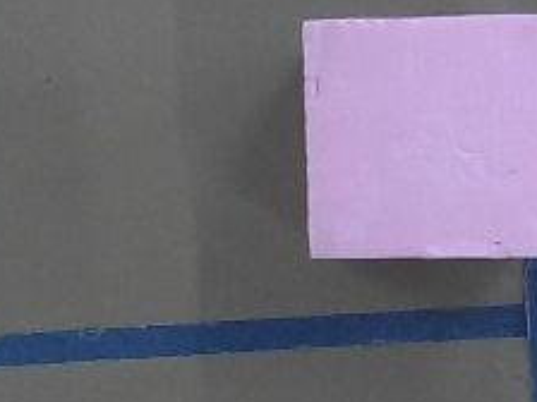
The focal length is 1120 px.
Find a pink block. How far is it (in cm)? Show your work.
Location: (432, 111)
Edges: (429, 19), (436, 258)
Apparent size = √((436 − 429)² + (258 − 19)²) = 239 px
Physical size ≈ 5.8 cm
Distance = focal length × physical size ÷ apparent size = 1120 × 5.8 ÷ 239 = 27.2 cm
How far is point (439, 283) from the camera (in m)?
0.329
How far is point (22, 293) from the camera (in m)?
0.331
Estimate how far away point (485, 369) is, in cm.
32.8
